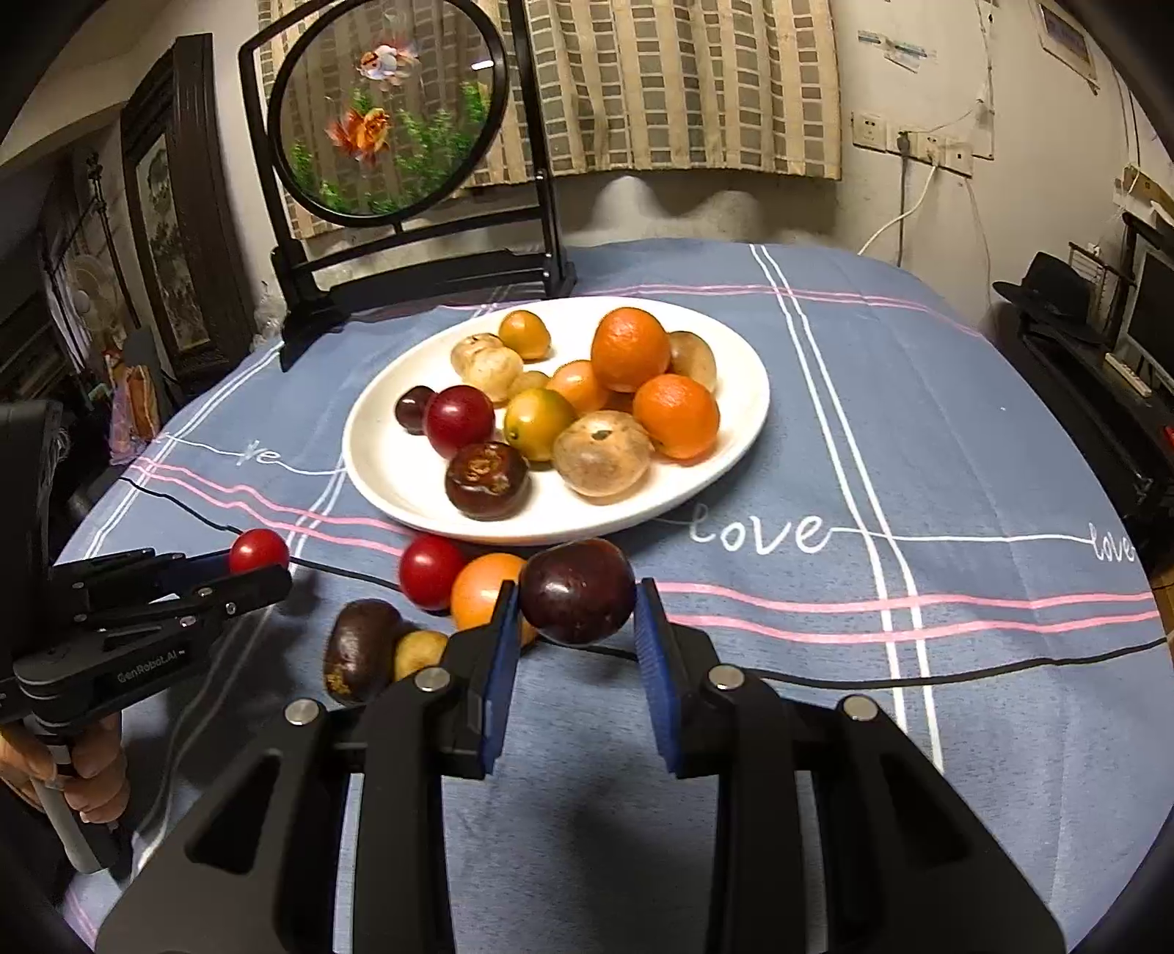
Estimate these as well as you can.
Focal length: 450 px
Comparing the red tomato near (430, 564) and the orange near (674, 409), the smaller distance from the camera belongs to the red tomato.
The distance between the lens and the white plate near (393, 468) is 24.5 cm.
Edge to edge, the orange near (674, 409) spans 3.6 cm.
